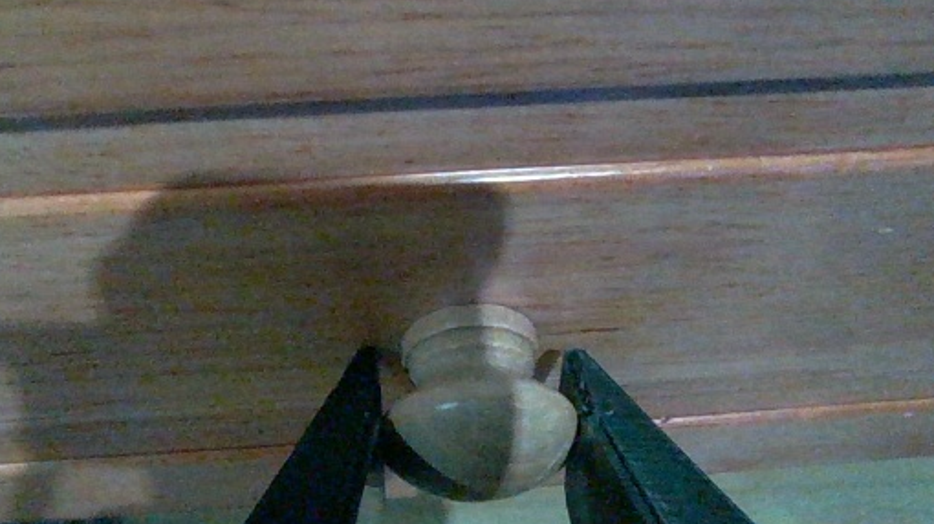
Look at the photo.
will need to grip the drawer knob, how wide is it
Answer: 1.9cm
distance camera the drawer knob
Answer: 8.3cm
